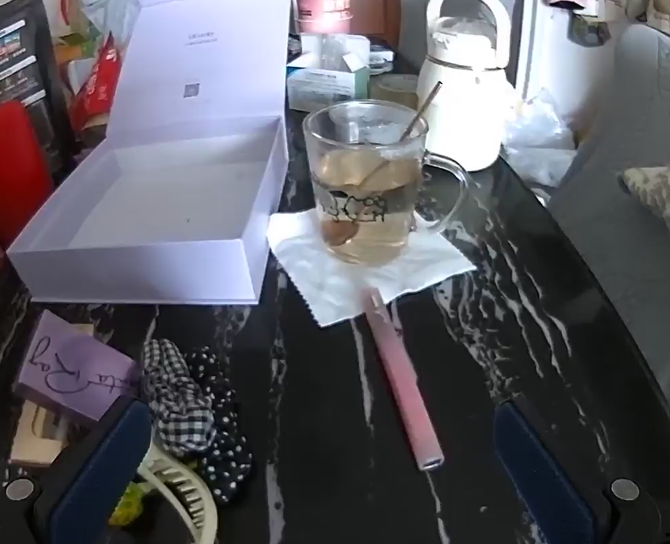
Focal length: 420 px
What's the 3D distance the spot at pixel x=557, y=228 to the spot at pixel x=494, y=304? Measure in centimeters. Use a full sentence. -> The distance separating the spot at pixel x=557, y=228 and the spot at pixel x=494, y=304 is roughly 13.7 centimeters.
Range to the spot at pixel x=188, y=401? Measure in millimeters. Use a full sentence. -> Looking through the camera, the spot at pixel x=188, y=401 is about 192 millimeters away.
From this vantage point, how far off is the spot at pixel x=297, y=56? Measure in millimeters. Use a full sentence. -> Looking through the camera, the spot at pixel x=297, y=56 is about 555 millimeters away.
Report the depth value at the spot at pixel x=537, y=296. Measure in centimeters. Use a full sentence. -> In camera coordinates, the spot at pixel x=537, y=296 has a depth of 30.0 centimeters.
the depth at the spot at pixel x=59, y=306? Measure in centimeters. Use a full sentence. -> Along the camera's viewing axis, the spot at pixel x=59, y=306 is 30.9 centimeters out.
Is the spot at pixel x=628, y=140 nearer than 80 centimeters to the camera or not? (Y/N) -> Y
